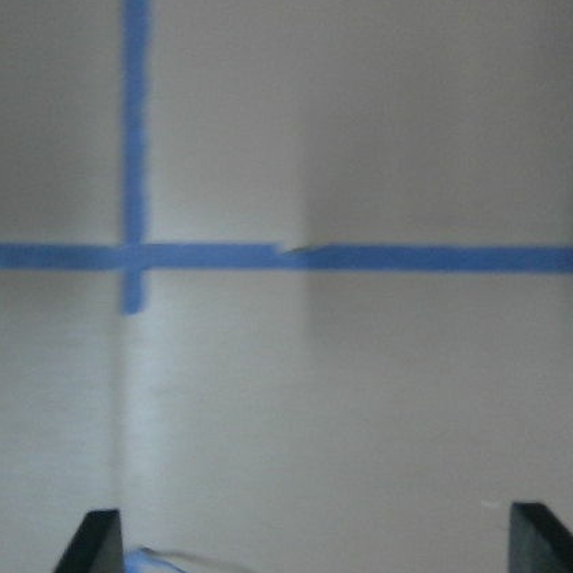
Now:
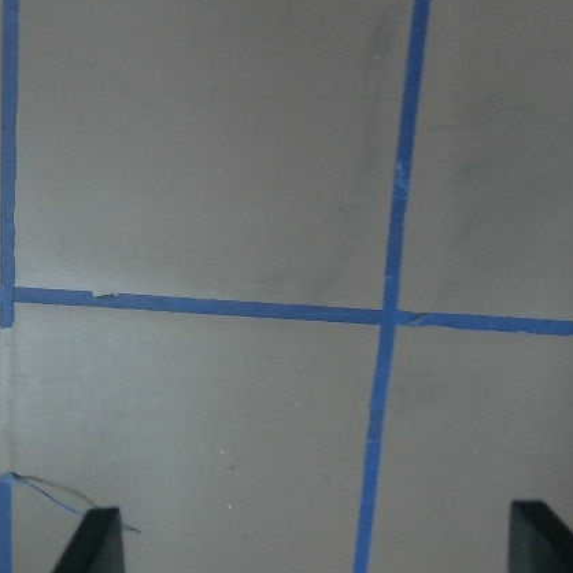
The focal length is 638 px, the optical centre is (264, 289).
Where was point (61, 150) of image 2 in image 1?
out of view
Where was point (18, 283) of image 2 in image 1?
[153, 237]
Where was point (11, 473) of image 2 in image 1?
[142, 549]
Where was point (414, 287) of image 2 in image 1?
out of view
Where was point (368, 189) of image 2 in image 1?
out of view
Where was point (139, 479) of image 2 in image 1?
[349, 552]
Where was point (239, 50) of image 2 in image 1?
out of view
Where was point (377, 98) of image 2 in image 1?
out of view
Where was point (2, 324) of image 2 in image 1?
[125, 308]
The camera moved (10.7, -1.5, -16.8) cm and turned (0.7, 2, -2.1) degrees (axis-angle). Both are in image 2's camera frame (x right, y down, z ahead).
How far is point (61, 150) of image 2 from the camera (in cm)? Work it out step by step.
Same point in image 1: out of view, so can't triangulate
Depth by eye: about 39.4 cm
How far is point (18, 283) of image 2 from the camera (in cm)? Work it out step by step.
Same point in image 1: (153, 237)
Lens distortion: small
With the camera's turn undone = (153, 237) rotated by (-0.7, -2, 2.1) degrees = (132, 240)
Parallax in x = 132 - 18 = 114 px
Pixels from centre = 132 - 264 = -132 px
Depth = (focal length * move right - pixels from centre * move ahead) / parallax = (638 * 10.7 - (-132) * (-16.8)) / 114 = (6826.6 - 2217.6) / 114 = 4609 / 114 = 40.4 cm
